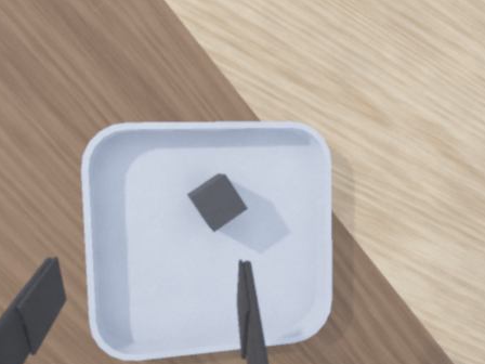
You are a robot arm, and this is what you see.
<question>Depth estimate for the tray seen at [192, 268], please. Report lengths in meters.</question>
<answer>Estimated at 0.220 meters.</answer>
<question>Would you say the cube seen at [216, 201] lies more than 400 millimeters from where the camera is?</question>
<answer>No.</answer>
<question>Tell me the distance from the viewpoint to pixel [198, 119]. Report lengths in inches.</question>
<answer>Depth: 8.7 inches.</answer>
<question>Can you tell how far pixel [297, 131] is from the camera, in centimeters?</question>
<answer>Roughly 23.1 centimeters from the viewpoint.</answer>
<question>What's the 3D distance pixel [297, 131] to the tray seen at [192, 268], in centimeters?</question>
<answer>About 11.7 centimeters, straight-line.</answer>
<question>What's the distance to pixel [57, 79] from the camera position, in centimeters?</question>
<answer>It's about 19.6 centimeters away.</answer>
